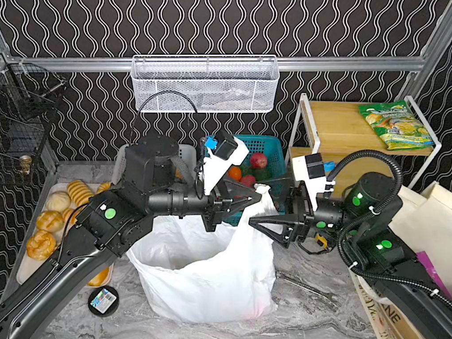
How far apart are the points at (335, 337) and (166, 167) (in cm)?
69.6
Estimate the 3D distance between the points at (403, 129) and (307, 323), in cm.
54.2
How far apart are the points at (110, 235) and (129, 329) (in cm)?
52.3
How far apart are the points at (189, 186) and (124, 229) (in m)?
0.12
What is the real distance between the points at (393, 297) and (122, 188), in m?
0.44
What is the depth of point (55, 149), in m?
1.23
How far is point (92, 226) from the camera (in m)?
0.44
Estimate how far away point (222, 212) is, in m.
0.50
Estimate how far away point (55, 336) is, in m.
0.85
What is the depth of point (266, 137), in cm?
116.9
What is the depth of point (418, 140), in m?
0.79
